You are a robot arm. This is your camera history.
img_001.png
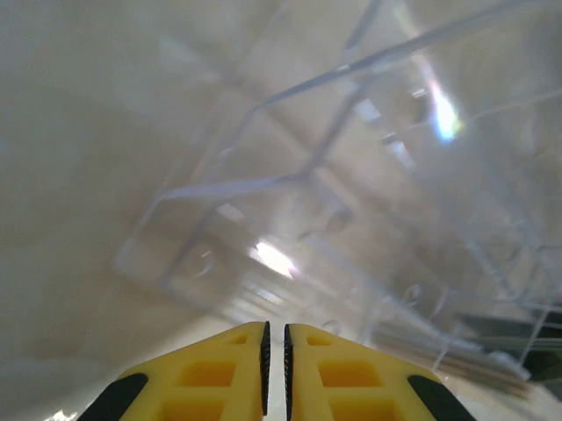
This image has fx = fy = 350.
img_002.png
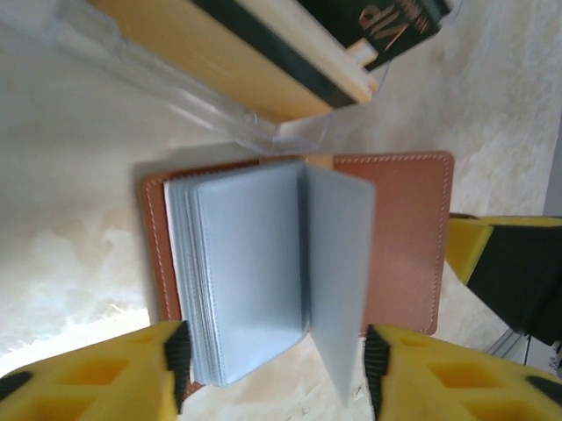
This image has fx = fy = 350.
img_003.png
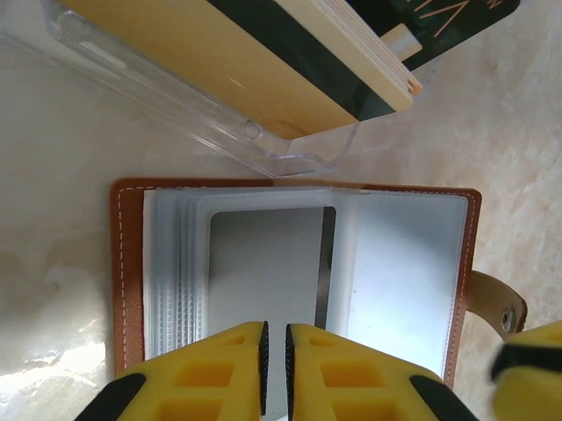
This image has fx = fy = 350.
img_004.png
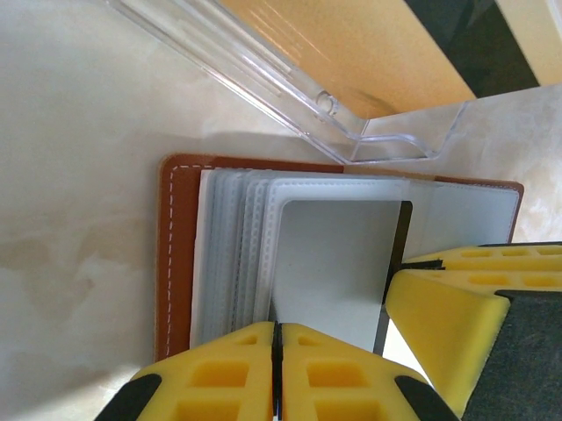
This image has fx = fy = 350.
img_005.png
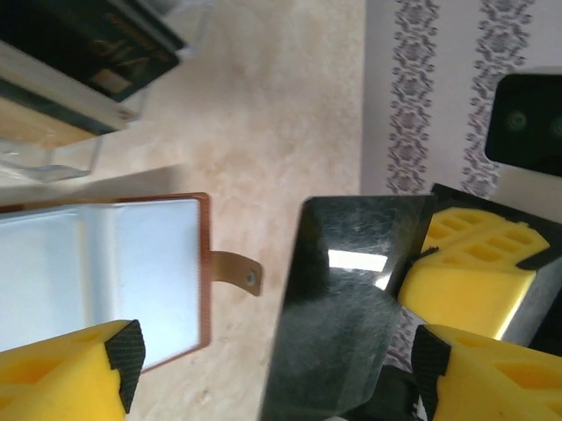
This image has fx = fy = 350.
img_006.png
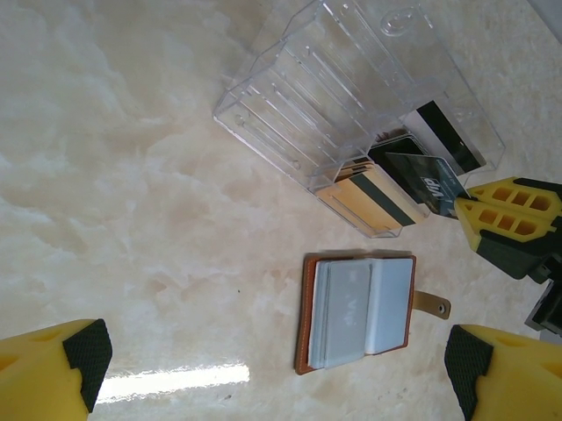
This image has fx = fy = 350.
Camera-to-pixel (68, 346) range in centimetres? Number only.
7.7
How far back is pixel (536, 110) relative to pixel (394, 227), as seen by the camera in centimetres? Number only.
24.0
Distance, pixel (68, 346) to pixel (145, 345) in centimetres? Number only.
16.6
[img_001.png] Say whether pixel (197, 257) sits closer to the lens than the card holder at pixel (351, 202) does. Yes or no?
Yes
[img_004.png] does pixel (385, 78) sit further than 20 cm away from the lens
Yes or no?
No
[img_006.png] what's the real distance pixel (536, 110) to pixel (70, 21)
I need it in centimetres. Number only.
66.1
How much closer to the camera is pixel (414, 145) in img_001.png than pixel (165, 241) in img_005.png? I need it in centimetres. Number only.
6.7
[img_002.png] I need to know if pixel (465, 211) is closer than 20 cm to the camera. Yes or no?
No
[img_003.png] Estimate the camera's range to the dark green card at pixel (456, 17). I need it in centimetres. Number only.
8.4
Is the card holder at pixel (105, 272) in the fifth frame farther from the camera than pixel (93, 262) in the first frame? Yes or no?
Yes
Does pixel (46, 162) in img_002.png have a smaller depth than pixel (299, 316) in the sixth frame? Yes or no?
Yes
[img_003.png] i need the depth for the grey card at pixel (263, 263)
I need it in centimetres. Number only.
12.4
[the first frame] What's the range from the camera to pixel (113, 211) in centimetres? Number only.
8.3
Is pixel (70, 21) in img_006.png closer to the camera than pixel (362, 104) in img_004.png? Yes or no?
No
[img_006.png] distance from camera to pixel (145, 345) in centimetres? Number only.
22.8
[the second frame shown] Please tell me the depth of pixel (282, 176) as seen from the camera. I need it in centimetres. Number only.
15.8
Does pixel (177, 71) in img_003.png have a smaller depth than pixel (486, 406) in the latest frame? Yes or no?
No
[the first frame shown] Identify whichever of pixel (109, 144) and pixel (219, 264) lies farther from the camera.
pixel (219, 264)
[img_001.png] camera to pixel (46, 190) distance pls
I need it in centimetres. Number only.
7.5
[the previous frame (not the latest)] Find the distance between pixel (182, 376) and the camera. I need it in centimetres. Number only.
25.2
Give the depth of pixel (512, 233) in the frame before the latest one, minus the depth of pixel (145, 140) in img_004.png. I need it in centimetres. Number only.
5.1
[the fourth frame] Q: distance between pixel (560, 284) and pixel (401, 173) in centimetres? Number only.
6.1
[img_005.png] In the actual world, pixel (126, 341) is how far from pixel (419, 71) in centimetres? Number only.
67.1
